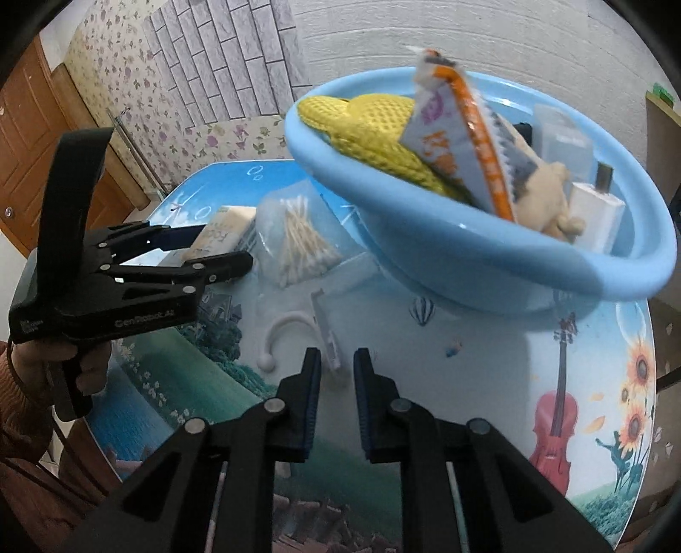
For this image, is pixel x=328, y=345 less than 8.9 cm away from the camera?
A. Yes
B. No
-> B
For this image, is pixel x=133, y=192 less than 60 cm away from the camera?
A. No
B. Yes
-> A
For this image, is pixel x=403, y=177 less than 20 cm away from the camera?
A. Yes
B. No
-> A
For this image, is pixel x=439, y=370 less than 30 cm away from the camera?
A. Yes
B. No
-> A
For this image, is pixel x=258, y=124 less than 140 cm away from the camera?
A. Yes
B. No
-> A
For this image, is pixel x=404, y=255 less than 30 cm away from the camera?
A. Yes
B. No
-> A
